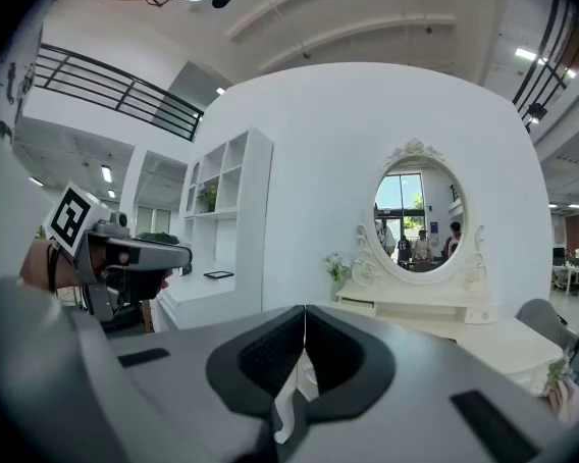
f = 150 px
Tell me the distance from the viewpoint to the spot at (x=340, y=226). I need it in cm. About 83.3 centimetres
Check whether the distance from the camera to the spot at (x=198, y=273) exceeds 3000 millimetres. No
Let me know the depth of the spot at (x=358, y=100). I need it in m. About 0.804 metres
